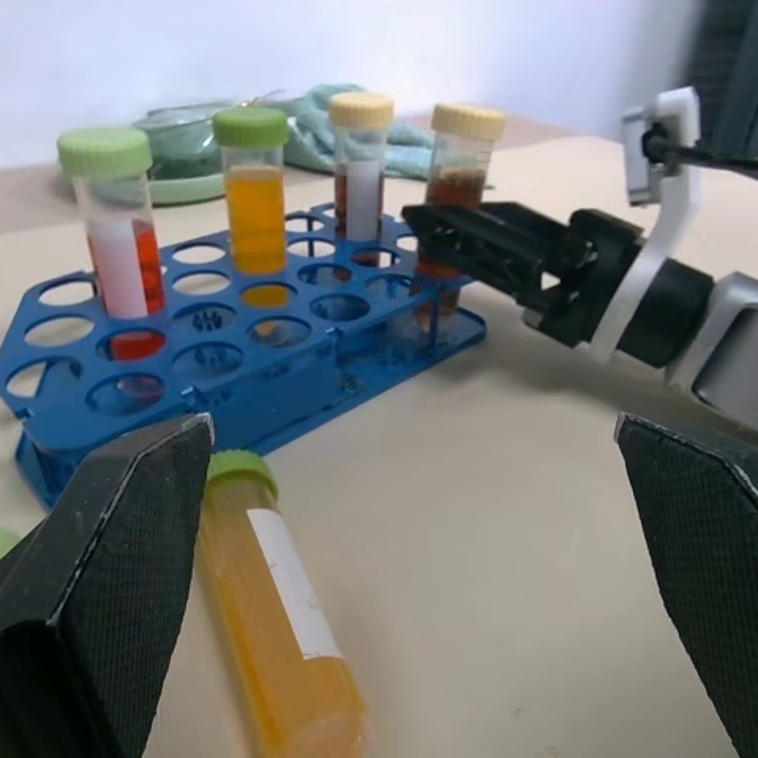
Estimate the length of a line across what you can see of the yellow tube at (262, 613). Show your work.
Actual span ≈ 3.1 cm
Edges: (219, 628), (315, 597)
Span in pixels = √((315 - 219)² + (628 - 597)²) = 101 px
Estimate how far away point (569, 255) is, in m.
0.279
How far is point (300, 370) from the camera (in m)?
0.266
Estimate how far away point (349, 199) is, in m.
0.344
